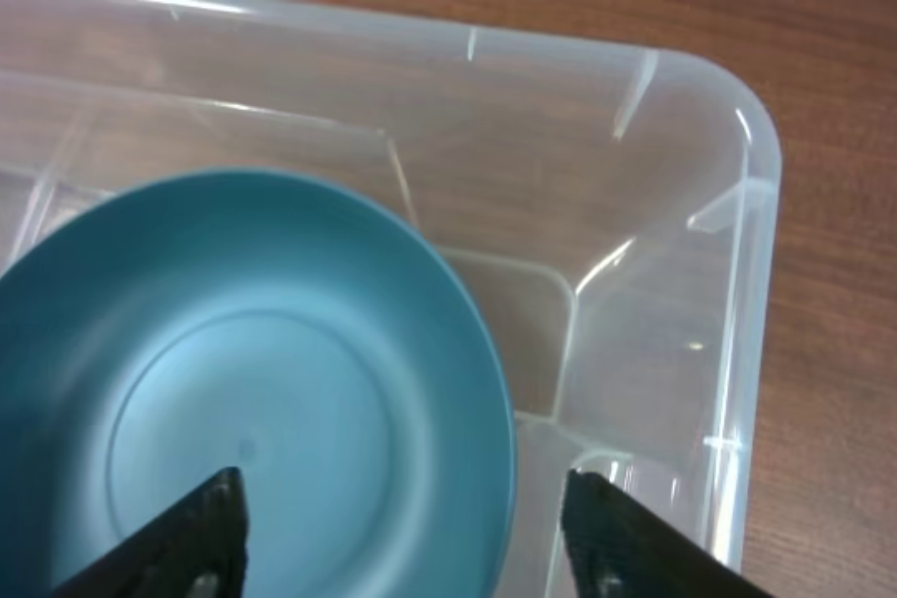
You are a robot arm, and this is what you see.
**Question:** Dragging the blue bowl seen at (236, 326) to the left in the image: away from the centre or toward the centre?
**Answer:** away from the centre

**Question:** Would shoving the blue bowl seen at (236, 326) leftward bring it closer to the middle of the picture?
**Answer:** no

